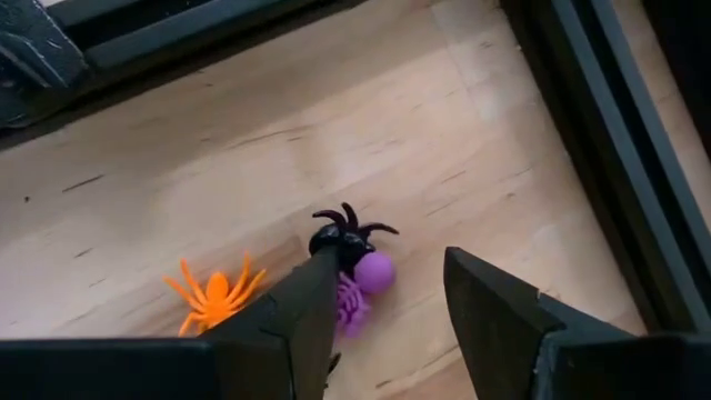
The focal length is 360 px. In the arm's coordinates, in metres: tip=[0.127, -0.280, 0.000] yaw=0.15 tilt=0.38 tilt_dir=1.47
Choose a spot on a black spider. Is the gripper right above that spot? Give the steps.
Black spider: at (346, 233)
Spot straight below the gripper: (393, 257)
Gap right in the picture ≈ -0.016 m
Gap up in the picture ≈ 0.007 m
Picture right, in the arm's axes = (cos(yaw), sin(yaw)) = (cos(0.15), sin(0.15)) = (0.989, 0.149)
Picture up, in the arm's axes = (-sin(yaw), cos(yaw)) = (-0.149, 0.989)
Move = gap right × picture right + gap up × picture up = -0.016 × (0.989, 0.149) + 0.007 × (-0.149, 0.989) = (-0.017, 0.005) m
Target = tip + move = (0.127, -0.280) + (-0.017, 0.005) = (0.110, -0.275) m
Distance to move = √((-0.017)² + 0.005²) = 0.018 m
Lined up (within 0.02 m)? 0.018 < 0.02, so yes
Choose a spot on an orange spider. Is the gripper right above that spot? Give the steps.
Orange spider: at (214, 291)
Spot straight below the gripper: (393, 257)
Gap right in the picture ≈ -0.055 m
Gap up in the picture ≈ -0.010 m
Picture right, in the arm's axes = (cos(yaw), sin(yaw)) = (cos(0.15), sin(0.15)) = (0.989, 0.149)
Picture up, in the arm's axes = (-sin(yaw), cos(yaw)) = (-0.149, 0.989)
Move = gap right × picture right + gap up × picture up = -0.055 × (0.989, 0.149) + (-0.010) × (-0.149, 0.989) = (-0.053, -0.018) m
Target = tip + move = (0.127, -0.280) + (-0.053, -0.018) = (0.074, -0.298) m
Distance to move = √((-0.053)² + (-0.018)²) = 0.056 m
Lined up (within 0.02 m)? 0.056 ≥ 0.02, so no
